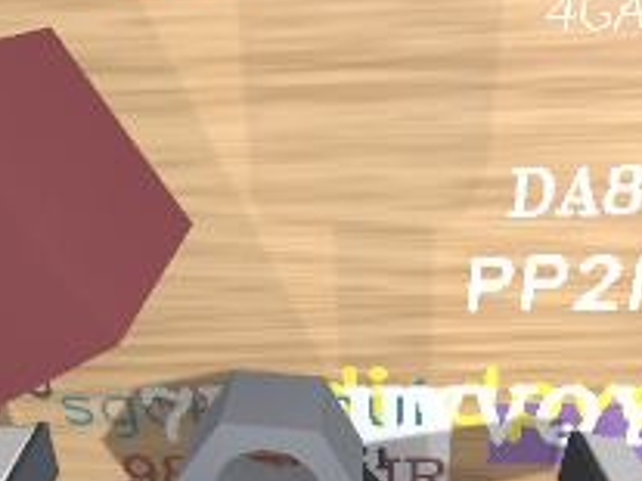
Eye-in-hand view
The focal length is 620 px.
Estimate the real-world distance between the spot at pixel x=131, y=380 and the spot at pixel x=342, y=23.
about 2.6 inches
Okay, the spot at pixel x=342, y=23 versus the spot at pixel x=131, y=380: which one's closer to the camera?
the spot at pixel x=342, y=23
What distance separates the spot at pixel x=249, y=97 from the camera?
about 3.3 inches
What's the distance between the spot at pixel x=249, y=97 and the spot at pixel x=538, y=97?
about 1.5 inches
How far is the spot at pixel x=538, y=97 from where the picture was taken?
about 3.3 inches
